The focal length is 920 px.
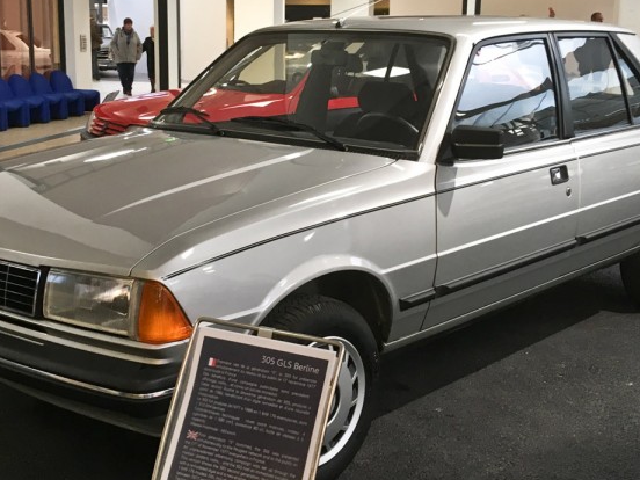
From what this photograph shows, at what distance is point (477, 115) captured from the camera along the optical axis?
3.65m

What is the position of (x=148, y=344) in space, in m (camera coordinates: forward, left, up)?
(2.55, 0.47, -0.29)

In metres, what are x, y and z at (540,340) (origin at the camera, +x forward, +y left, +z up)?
(4.76, -1.13, -0.51)

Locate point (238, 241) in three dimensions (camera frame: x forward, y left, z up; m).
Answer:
(2.71, 0.24, -0.01)

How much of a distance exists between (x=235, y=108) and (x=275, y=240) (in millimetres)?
1339

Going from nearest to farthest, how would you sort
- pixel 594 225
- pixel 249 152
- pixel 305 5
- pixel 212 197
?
1. pixel 212 197
2. pixel 249 152
3. pixel 594 225
4. pixel 305 5

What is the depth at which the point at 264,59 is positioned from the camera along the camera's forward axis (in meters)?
4.28

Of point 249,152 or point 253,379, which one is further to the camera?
point 249,152

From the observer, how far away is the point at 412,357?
4.51 meters

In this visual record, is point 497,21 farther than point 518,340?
No

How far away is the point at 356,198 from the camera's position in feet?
10.1

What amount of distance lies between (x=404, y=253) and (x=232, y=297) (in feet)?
2.64

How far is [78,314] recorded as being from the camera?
2648 millimetres

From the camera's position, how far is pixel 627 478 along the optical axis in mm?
3338

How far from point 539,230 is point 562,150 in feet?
1.26

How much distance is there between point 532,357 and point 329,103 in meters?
1.68

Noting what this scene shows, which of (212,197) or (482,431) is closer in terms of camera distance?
(212,197)

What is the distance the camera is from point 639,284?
16.8 ft

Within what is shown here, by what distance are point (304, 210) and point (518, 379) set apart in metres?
1.78

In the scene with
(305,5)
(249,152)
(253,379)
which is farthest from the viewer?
(305,5)

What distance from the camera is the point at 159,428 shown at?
2682 mm

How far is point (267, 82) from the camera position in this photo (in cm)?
420

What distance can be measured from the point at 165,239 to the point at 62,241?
33cm
